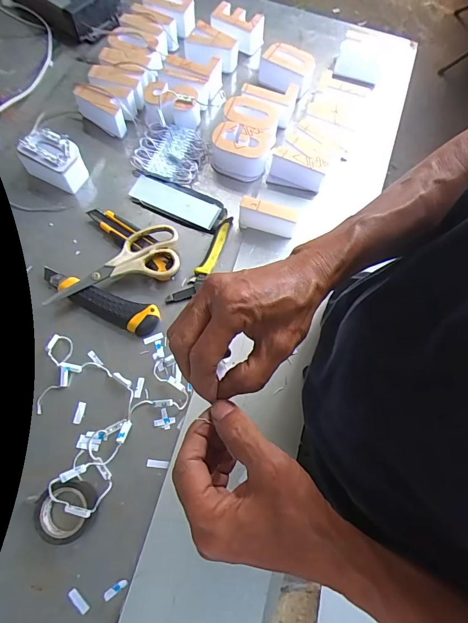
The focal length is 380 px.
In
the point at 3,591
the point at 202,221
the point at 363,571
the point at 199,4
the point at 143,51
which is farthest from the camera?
the point at 199,4

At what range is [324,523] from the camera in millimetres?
230

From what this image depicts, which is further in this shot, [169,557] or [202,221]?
[202,221]

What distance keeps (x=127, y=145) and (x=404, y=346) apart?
21.02 inches

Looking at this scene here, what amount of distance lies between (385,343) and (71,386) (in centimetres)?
36.9

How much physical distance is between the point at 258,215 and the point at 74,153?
0.276 metres

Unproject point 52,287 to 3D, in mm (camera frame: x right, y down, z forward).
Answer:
(-241, -32, 507)

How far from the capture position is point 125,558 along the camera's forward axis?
1.335 ft

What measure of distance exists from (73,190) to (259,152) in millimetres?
280

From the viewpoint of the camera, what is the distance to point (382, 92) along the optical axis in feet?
2.357

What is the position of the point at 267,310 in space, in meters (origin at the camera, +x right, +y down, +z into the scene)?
(0.023, -0.001, 0.264)

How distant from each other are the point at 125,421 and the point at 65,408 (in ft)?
0.247

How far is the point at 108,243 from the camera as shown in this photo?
0.540 meters

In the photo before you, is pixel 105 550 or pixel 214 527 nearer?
pixel 214 527

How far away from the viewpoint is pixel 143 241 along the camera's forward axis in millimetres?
523

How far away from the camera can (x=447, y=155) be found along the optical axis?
0.336 m

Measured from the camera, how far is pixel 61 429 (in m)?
0.451

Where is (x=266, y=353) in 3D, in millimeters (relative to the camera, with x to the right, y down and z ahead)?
(23, 30, 272)

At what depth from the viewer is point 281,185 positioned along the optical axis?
598mm

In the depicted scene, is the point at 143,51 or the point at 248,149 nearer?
the point at 248,149

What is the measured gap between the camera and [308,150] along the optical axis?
56.5cm

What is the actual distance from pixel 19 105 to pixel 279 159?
435mm

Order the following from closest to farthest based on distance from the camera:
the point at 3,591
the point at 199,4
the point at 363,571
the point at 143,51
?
the point at 363,571 → the point at 3,591 → the point at 143,51 → the point at 199,4
